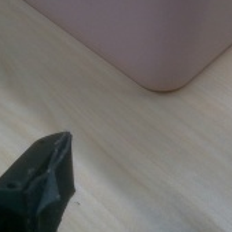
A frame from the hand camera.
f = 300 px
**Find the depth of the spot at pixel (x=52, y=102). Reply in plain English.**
Along the camera's viewing axis, the spot at pixel (x=52, y=102) is 6.8 inches out.

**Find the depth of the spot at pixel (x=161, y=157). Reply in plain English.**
Along the camera's viewing axis, the spot at pixel (x=161, y=157) is 5.9 inches out.

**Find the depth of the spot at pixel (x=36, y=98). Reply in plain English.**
Along the camera's viewing axis, the spot at pixel (x=36, y=98) is 6.9 inches out.

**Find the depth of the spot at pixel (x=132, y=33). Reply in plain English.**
Along the camera's viewing axis, the spot at pixel (x=132, y=33) is 5.8 inches out.

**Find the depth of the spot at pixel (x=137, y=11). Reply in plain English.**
Along the camera's viewing axis, the spot at pixel (x=137, y=11) is 5.3 inches out.

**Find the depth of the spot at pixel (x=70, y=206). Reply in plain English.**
Along the camera's viewing axis, the spot at pixel (x=70, y=206) is 5.5 inches out.

